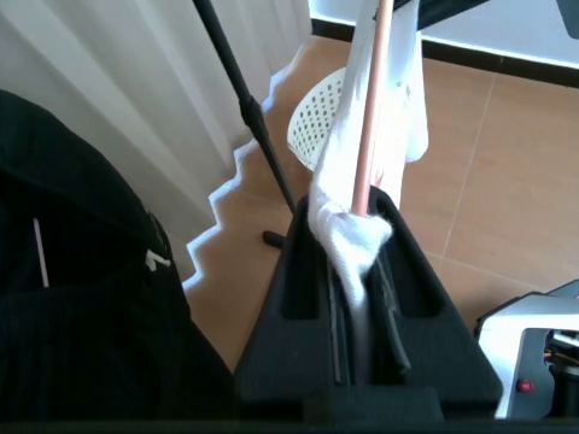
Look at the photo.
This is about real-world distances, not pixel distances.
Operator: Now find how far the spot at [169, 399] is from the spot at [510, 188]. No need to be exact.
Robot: 4 feet
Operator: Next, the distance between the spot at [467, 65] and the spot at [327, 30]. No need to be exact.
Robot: 2 feet
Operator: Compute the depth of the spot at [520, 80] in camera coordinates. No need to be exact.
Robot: 4 feet
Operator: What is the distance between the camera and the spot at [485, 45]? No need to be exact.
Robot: 4 feet
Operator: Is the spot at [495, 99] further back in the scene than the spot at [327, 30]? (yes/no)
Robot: no
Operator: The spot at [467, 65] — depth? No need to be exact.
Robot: 5 feet
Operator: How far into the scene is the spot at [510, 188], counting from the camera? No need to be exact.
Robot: 4 feet
